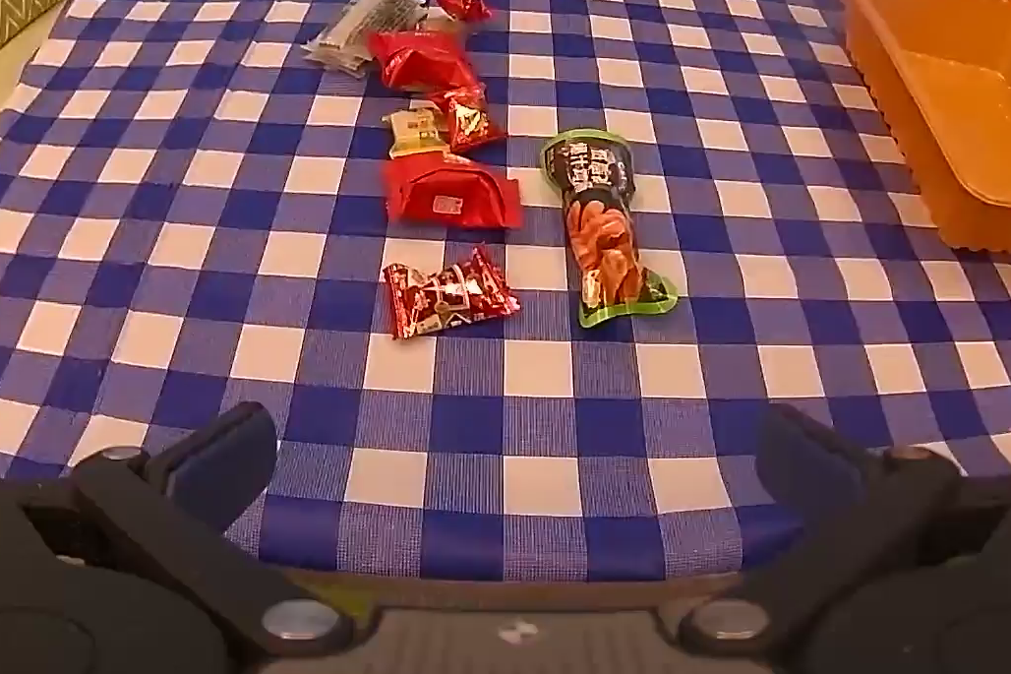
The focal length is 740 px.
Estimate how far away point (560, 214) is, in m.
0.365
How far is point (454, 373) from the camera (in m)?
0.297
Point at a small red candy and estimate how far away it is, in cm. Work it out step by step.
Location: (462, 294)
Edges: (390, 302), (503, 279)
Apparent size = sqrt((503 - 390)**2 + (302 - 279)**2) = 115 px
Real size ~ 5.0 cm
Distance = focal length * real size / apparent size = 740 * 5.0 / 115 = 32.2 cm
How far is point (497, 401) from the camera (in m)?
0.289
